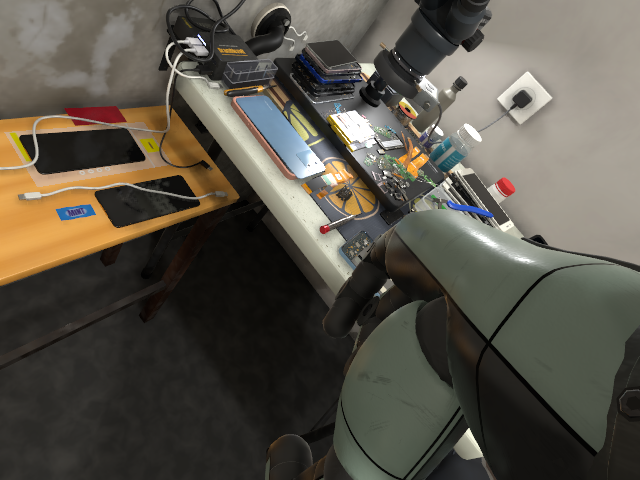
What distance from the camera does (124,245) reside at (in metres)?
1.19

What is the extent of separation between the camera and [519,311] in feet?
0.22

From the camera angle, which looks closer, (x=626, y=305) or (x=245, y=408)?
(x=626, y=305)

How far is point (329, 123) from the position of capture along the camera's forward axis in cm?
67.8

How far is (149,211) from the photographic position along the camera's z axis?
61.3 centimetres

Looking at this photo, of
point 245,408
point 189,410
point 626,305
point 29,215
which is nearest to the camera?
point 626,305

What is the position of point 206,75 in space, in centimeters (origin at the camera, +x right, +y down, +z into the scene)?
(-17.8, -25.8, 61.7)

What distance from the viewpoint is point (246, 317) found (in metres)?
1.29

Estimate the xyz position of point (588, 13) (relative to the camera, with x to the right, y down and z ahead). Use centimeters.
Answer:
(54.8, -46.2, 80.4)

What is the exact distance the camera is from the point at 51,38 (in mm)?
530

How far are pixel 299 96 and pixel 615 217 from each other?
0.76m

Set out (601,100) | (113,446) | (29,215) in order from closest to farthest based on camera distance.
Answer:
1. (29,215)
2. (601,100)
3. (113,446)

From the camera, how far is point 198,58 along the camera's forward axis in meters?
0.57

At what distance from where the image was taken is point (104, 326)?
1.03m

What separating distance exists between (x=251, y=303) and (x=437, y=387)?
4.216 feet

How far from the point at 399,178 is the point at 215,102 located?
1.105 feet

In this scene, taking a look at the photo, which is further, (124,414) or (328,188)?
(124,414)

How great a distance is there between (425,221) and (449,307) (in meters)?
0.04

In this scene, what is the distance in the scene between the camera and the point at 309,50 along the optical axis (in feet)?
2.26

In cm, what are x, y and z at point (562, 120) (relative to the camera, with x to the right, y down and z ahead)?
(54.7, -27.0, 88.9)

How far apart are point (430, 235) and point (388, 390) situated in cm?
4.5

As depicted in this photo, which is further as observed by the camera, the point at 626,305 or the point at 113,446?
the point at 113,446

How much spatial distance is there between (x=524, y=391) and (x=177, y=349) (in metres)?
1.17
